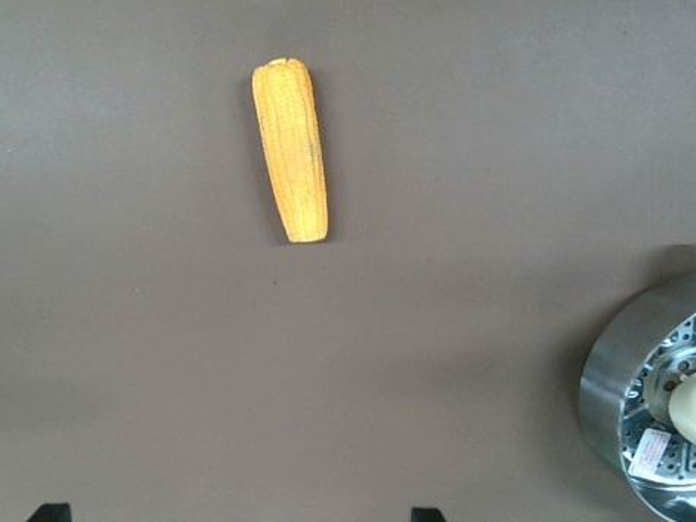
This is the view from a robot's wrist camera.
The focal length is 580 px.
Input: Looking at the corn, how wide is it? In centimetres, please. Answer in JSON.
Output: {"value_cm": 4.8}
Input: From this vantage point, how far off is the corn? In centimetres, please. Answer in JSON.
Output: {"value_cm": 46.7}
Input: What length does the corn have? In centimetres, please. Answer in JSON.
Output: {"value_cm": 15.1}
